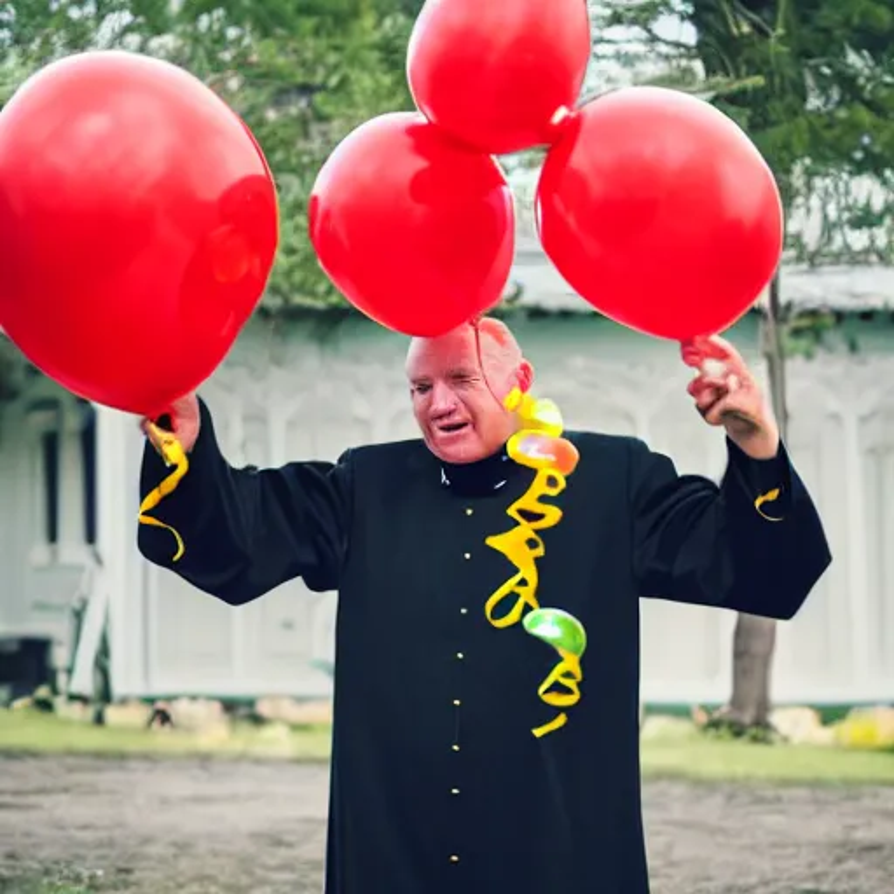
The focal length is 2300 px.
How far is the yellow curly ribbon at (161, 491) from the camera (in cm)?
345.5
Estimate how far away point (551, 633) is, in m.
3.544
